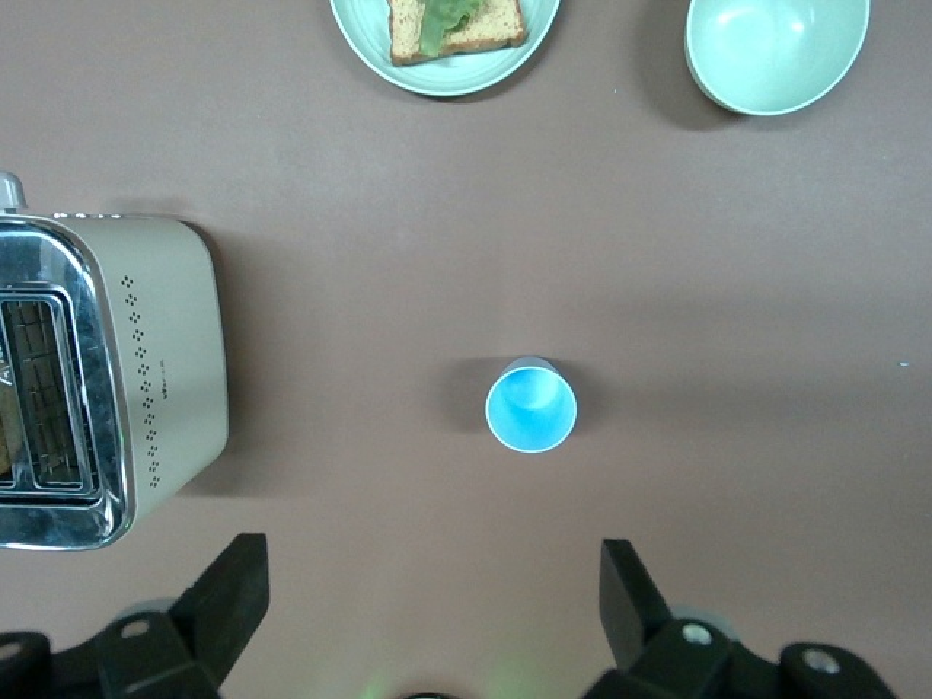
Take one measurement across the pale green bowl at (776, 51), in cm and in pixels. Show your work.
Physical size ≈ 12.6 cm
Edges: (686, 58), (855, 58)
Apparent size = 855 − 686 = 169 px
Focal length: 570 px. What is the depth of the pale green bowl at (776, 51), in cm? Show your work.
Distance = focal length × physical size / apparent size = 570 × 12.6 / 169 = 42.5 cm
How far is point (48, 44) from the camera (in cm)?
51.0
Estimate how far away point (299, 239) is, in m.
0.539
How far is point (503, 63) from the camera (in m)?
0.483
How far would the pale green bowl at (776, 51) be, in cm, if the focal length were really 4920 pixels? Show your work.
Distance = focal length × physical size / apparent size = 4920 × 12.6 / 169 = 366.8 cm
